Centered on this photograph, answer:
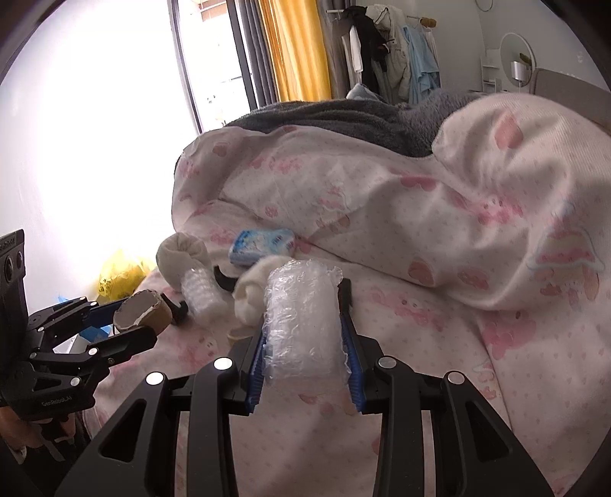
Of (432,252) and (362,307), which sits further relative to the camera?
(362,307)

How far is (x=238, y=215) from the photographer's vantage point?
40.1 cm

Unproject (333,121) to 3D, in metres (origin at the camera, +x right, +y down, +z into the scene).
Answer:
(0.048, -0.228, 0.346)

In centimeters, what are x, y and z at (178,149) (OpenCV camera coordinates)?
(-111.2, -95.0, 169.0)

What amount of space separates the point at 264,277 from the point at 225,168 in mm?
331

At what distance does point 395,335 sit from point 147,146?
1864mm

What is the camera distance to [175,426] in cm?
5.8

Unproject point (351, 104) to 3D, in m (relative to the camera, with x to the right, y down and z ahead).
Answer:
(0.087, -0.283, 0.361)

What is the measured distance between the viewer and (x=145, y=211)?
1300 millimetres

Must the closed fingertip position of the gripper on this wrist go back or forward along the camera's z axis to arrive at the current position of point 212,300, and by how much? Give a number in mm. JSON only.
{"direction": "forward", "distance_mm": 70}

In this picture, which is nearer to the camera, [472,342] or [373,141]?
[472,342]

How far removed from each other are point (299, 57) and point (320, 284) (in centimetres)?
202.9

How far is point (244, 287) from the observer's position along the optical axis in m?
0.178

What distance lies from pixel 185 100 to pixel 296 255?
241.7cm

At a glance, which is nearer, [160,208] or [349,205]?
[349,205]

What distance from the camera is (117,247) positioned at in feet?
3.413

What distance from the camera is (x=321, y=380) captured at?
8.1 centimetres

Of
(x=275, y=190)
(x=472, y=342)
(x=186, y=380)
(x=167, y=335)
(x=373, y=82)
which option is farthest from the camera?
(x=373, y=82)

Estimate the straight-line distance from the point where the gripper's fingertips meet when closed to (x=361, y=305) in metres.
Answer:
0.096

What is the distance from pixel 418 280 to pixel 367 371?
0.168 metres

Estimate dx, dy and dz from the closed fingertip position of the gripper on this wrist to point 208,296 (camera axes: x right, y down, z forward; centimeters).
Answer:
(-8.9, -0.1, 7.2)

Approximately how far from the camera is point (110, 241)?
0.980m

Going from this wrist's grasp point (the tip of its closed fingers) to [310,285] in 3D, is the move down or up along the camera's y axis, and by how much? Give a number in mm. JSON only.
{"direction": "up", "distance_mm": 24}

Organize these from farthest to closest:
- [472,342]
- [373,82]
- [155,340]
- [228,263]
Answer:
[373,82] > [228,263] > [472,342] > [155,340]

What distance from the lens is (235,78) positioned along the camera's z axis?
2.191 meters

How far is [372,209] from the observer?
0.738ft

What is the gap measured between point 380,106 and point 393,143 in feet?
0.429
